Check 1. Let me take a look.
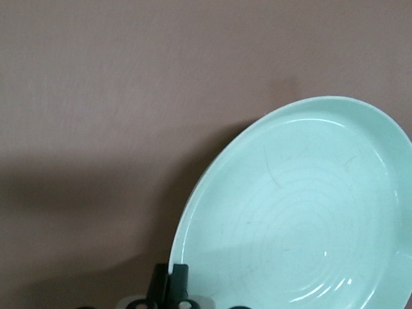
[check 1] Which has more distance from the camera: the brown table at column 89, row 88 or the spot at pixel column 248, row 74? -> the spot at pixel column 248, row 74
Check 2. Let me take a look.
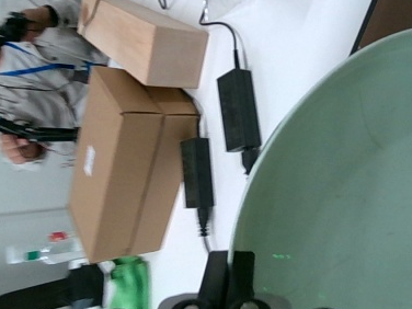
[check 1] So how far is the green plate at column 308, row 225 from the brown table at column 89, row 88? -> 14.4 centimetres
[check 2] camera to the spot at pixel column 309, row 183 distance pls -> 15.6 centimetres
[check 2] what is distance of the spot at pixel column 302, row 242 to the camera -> 16.4 centimetres
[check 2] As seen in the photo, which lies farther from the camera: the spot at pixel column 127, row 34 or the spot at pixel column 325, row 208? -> the spot at pixel column 127, row 34
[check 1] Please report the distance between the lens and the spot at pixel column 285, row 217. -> 17.6 centimetres
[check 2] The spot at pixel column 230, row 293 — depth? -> 13.5 centimetres
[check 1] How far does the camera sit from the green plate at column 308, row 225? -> 18.3 centimetres
